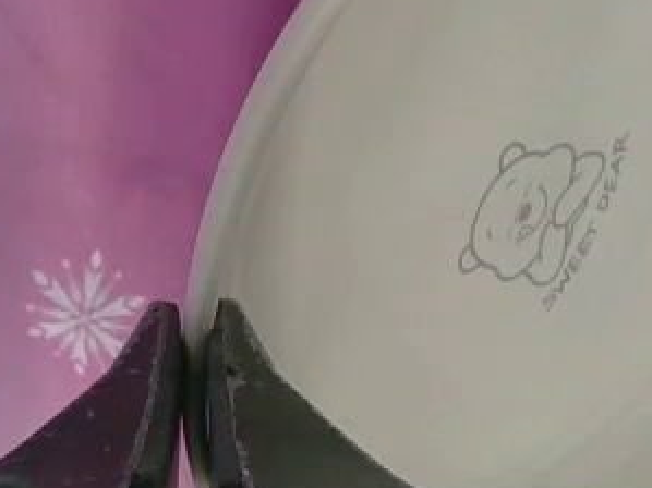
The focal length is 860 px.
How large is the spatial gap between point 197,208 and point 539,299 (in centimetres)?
11.7

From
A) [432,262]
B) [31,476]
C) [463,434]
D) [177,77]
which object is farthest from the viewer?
[177,77]

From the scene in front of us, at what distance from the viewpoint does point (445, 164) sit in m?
0.162

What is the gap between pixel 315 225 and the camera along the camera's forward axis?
0.500 feet

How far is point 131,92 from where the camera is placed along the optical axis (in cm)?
25.9

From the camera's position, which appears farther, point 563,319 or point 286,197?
point 563,319

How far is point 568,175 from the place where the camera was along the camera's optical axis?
17.9 cm

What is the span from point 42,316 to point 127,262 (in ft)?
0.116

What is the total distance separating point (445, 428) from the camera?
192 millimetres

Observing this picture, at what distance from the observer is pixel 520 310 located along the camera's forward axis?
189mm

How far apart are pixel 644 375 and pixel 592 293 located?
3.4cm

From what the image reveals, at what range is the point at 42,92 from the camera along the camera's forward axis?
0.260 m

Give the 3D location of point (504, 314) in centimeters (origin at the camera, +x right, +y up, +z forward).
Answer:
(3.7, -1.5, 18.7)

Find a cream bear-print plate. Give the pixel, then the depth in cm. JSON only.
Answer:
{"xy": [546, 168], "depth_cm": 17.5}

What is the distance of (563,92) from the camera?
0.169m

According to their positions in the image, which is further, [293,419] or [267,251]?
[267,251]

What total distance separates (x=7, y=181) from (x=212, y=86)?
2.94 inches

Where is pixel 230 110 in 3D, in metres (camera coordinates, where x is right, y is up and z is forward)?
(-0.030, 0.041, 0.260)
